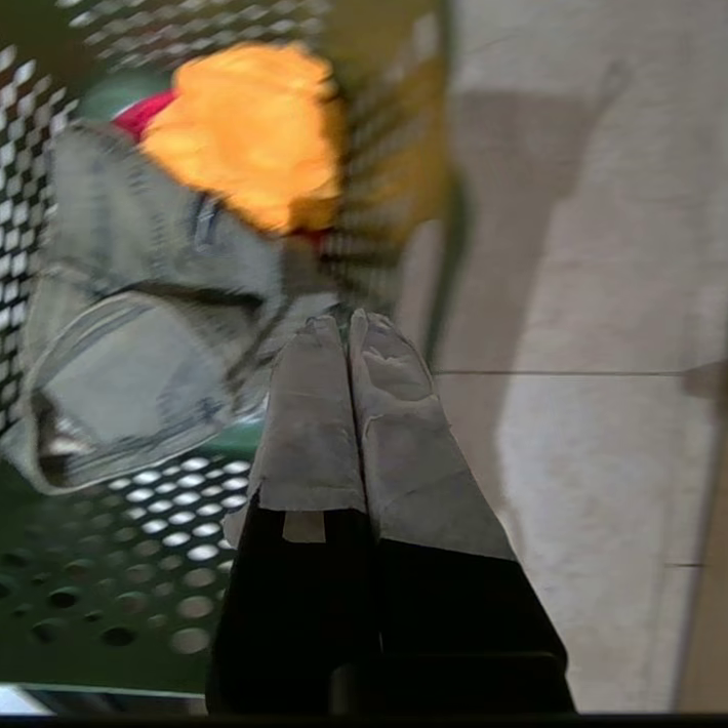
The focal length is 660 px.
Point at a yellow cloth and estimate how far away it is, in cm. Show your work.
Location: (243, 139)
Opposite edges: (174, 82), (340, 168)
Size in pixels = sqrt((340 - 174)^2 + (168 - 82)^2) = 187 px
Physical size: about 13.1 cm
Depth = focal length * physical size / size in pixels = 660 * 13.1 / 187 = 46.2 cm
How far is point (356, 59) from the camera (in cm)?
42.3
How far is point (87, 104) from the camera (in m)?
0.536
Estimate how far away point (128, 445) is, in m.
0.530
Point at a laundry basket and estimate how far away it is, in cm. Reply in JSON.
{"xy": [11, 585], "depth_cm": 38.5}
